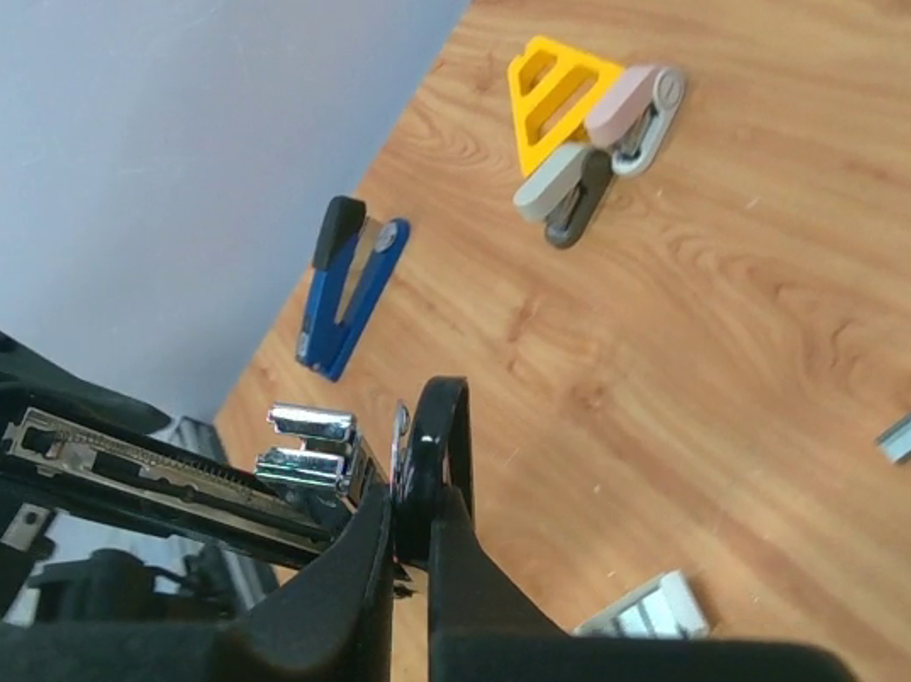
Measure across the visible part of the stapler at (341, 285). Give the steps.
Physical span ≈ 13.9 cm
Edges: (307, 366), (369, 220)
Span in the image = √((369 − 307)² + (366 − 220)²) = 159 px
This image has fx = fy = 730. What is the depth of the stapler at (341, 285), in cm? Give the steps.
Depth = focal length × physical span / span in the image = 730 × 13.9 / 159 = 63.8 cm
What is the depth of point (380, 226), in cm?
65.2
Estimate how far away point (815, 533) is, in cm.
31.2
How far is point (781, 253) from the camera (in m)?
0.368
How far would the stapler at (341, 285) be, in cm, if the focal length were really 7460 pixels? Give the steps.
Depth = focal length × physical span / span in the image = 7460 × 13.9 / 159 = 652.2 cm
